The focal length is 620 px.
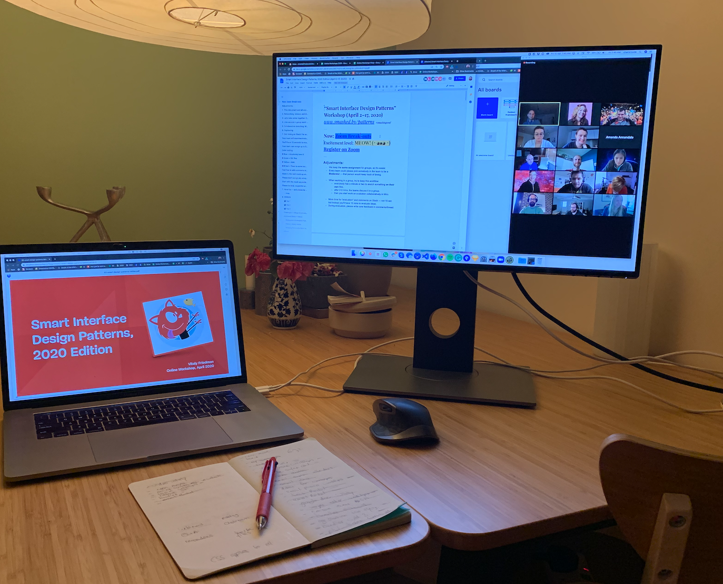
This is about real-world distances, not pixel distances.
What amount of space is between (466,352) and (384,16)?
62 cm

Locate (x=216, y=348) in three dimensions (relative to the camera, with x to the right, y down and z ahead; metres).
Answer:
(-0.23, 0.09, 1.00)

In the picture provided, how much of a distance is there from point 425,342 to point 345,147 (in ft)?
1.24

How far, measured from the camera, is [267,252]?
1.58 metres

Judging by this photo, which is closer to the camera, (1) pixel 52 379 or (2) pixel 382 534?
(2) pixel 382 534

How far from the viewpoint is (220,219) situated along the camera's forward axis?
2.10 metres

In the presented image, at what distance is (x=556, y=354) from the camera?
130 cm

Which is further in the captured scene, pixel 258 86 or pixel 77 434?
pixel 258 86

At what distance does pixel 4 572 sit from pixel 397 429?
47cm

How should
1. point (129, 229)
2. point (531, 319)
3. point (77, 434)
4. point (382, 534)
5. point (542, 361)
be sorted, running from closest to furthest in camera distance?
1. point (382, 534)
2. point (77, 434)
3. point (542, 361)
4. point (531, 319)
5. point (129, 229)

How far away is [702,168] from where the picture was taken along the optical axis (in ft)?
3.85

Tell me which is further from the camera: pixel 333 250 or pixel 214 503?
pixel 333 250

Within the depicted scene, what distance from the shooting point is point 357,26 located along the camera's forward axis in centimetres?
117

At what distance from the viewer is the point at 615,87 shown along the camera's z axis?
95 centimetres

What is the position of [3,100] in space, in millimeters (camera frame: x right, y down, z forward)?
(-981, -526, 1720)

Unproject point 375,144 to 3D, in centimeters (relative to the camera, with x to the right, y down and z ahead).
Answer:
(2, -25, 106)

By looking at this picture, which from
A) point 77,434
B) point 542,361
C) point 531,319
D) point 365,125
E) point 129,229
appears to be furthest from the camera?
point 129,229

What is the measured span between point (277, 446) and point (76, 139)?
141 centimetres

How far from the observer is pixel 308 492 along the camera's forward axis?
2.22ft

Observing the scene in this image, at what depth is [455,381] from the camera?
3.51 feet

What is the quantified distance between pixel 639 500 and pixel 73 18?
1.21 m

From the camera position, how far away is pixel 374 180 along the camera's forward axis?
1.07 meters

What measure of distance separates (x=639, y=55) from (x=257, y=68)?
1.42 m
